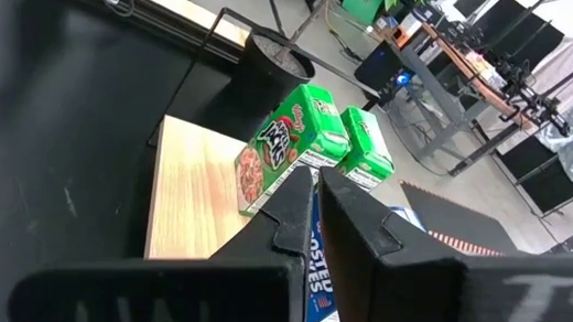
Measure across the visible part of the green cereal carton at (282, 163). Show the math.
True size ≈ 13.3 cm
Edges: (240, 210), (334, 106)
Apparent size = √((334 - 240)² + (210 - 106)²) = 140 px
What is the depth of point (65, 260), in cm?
27.0
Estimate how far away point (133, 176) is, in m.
0.357
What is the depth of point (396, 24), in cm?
464.3
